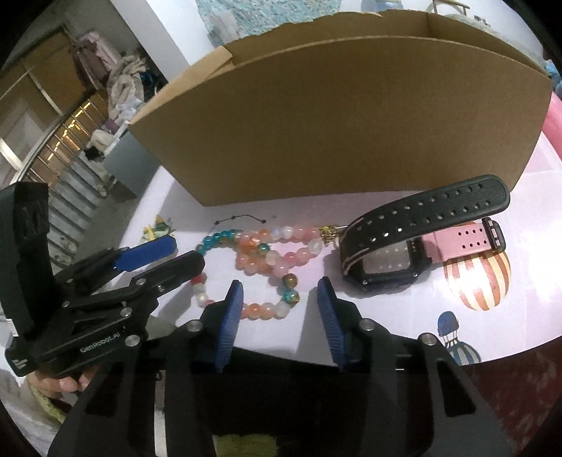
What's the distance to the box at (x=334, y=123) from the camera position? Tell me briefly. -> 102 millimetres.
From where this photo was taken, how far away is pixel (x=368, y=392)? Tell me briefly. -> It's 44 millimetres away.
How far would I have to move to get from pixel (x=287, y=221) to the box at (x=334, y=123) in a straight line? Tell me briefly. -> Somewhere around 84 millimetres.
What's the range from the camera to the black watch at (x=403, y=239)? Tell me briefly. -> The camera is 80 millimetres from the black watch at (x=403, y=239).
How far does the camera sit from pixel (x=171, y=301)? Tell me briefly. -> Maybe 168 millimetres.
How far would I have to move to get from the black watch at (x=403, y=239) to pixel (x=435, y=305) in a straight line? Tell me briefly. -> 60 millimetres
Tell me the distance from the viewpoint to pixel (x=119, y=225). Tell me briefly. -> It's about 1261 millimetres away.
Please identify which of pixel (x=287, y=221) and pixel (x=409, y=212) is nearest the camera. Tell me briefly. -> The nearer one is pixel (x=409, y=212).
